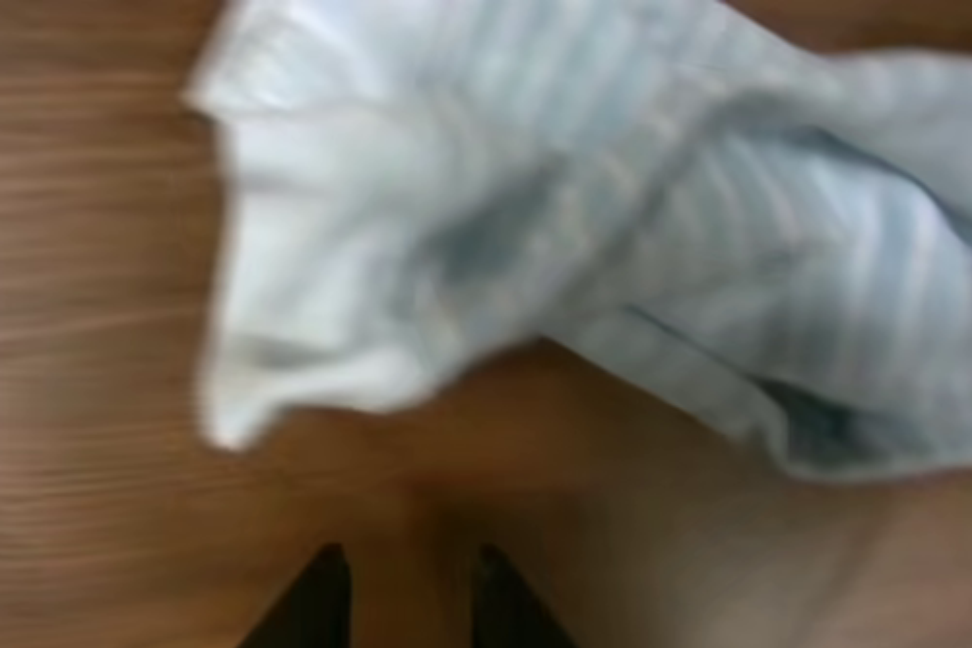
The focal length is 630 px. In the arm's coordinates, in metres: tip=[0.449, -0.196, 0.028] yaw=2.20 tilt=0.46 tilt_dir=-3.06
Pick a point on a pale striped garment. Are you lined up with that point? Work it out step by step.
Pale striped garment: pixel (619, 181)
Going straight down, the gripper lands at: (365, 499)
Gap right in the picture ≈ 0.051 m
Gap up in the picture ≈ 0.067 m
Picture right, in the arm's axes = (cos(yaw), sin(yaw)) = (cos(2.20), sin(2.20)) = (-0.589, 0.808)
Picture up, in the arm's axes = (-sin(yaw), cos(yaw)) = (-0.808, -0.589)
Move = gap right × picture right + gap up × picture up = 0.051 × (-0.589, 0.808) + 0.067 × (-0.808, -0.589) = (-0.084, 0.002) m
Target = tip + move = (0.449, -0.196) + (-0.084, 0.002) = (0.365, -0.194) m
Distance to move = √((-0.084)² + 0.002²) = 0.084 m
Lined up (within 0.02 m)? 0.084 ≥ 0.02, so no
